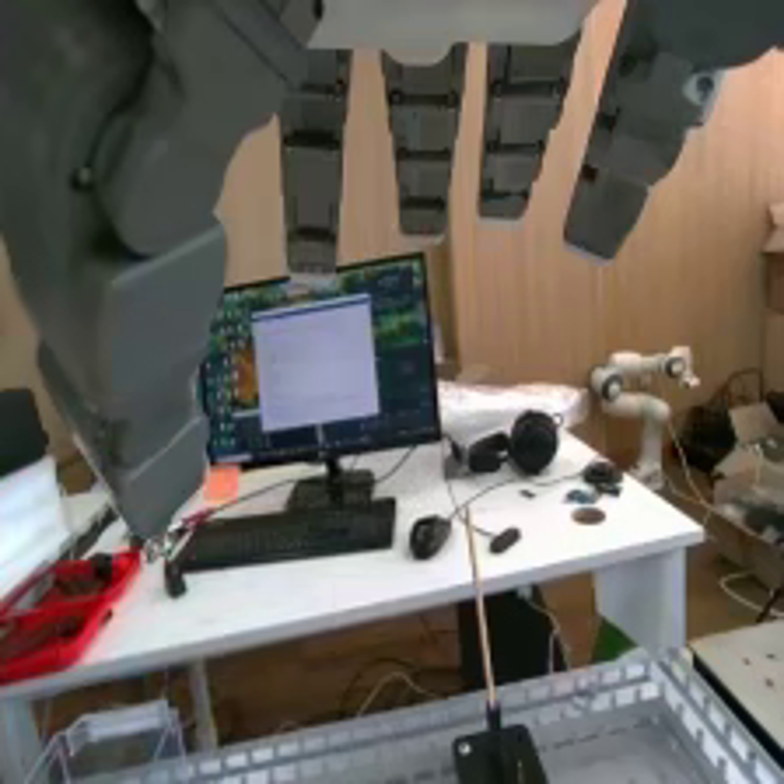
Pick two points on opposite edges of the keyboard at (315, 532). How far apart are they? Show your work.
Real size ≈ 43.2 cm
Edge pixels: (185, 548), (393, 523)
Size in pixels = √((393 − 185)² + (548 − 523)²) = 209 px
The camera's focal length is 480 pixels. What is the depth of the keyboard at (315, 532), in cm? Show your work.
Depth = focal length × real size ÷ size in pixels = 480 × 43.2 ÷ 209 = 99.2 cm
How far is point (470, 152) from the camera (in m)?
2.550
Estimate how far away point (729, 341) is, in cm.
286.3
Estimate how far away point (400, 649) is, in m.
1.851
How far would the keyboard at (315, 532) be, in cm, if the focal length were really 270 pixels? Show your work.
Depth = focal length × real size ÷ size in pixels = 270 × 43.2 ÷ 209 = 55.8 cm
